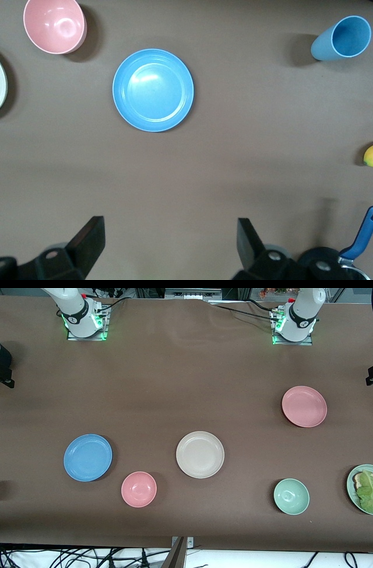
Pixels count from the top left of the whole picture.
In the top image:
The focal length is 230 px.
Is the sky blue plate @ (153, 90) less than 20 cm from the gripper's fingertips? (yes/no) no
